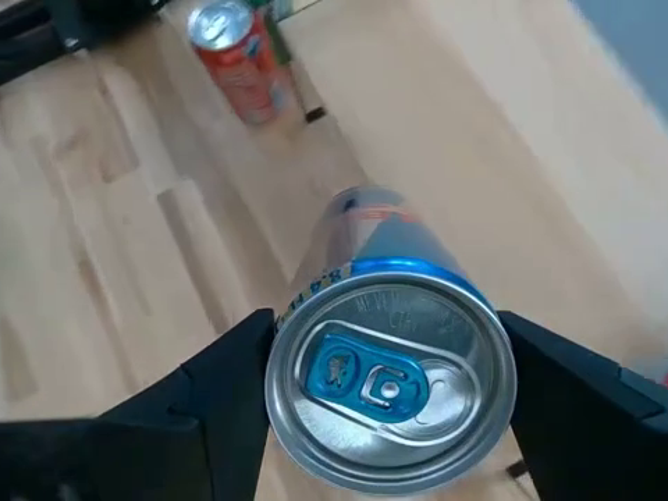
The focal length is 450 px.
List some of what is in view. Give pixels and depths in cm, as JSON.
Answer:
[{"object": "can", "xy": [388, 369], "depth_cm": 8.7}]

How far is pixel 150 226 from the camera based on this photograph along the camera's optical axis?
0.48 meters

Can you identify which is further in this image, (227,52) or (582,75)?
(227,52)

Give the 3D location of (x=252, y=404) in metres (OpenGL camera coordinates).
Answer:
(-0.014, -0.027, -0.080)

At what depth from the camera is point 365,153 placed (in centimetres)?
31.7

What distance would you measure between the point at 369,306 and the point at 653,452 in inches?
1.93

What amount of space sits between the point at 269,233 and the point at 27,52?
0.36 m

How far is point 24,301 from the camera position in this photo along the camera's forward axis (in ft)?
1.58

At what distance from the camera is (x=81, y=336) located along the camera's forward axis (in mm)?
466

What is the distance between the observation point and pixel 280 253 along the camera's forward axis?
1.518 ft

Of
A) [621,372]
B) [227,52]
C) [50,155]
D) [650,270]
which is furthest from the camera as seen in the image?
[50,155]

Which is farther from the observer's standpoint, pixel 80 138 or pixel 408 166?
pixel 80 138

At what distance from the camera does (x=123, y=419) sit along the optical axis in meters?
0.06

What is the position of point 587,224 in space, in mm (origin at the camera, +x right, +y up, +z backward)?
(167, 17, -287)

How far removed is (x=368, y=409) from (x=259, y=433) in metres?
0.02

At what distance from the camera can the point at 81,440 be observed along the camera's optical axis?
0.04m

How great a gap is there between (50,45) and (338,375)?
0.61m

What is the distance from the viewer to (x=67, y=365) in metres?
0.46
